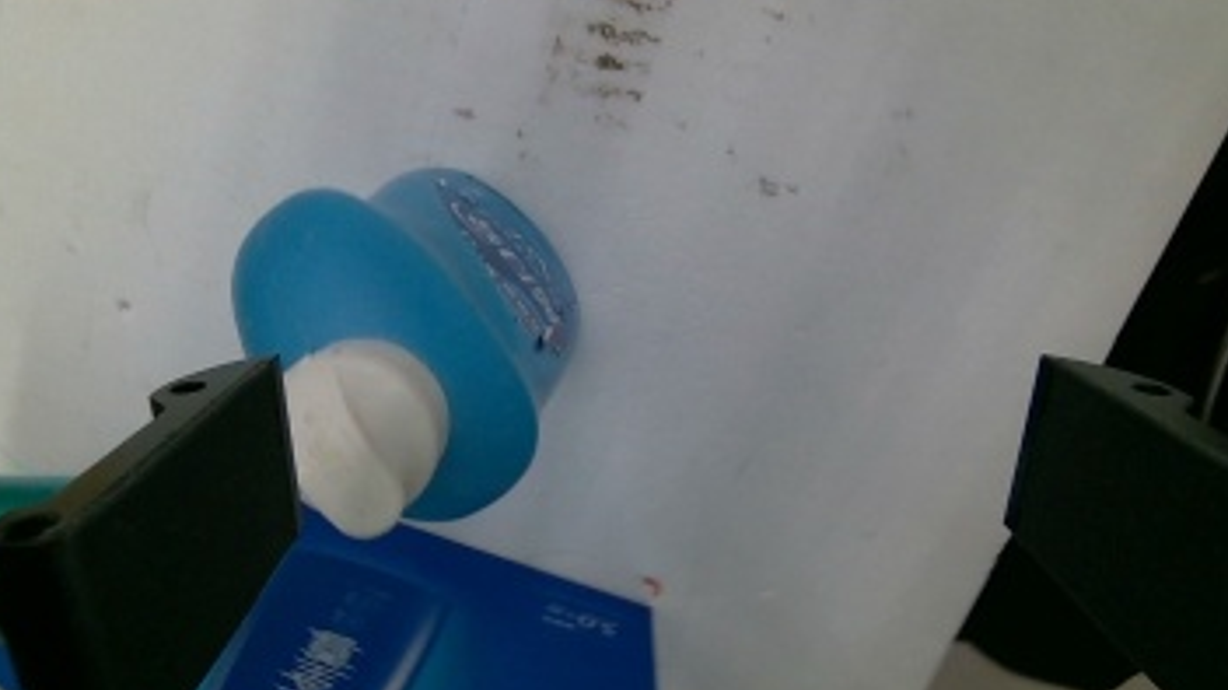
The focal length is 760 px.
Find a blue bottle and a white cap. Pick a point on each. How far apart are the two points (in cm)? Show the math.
Blue bottle: at (407, 299), depth: about 16.0 cm
White cap: at (365, 397), depth: about 13.3 cm
Difference across the image: about 2.0 cm
Depth difference = 16.0 - 13.3 = 2.7 cm
Straight-line distance = sqrt(difference across the image^2 + depth difference^2) = sqrt(2.0^2 + 2.7^2) = 3.4 cm
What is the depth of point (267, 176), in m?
0.314
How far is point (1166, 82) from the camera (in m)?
0.291
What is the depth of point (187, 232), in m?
0.322
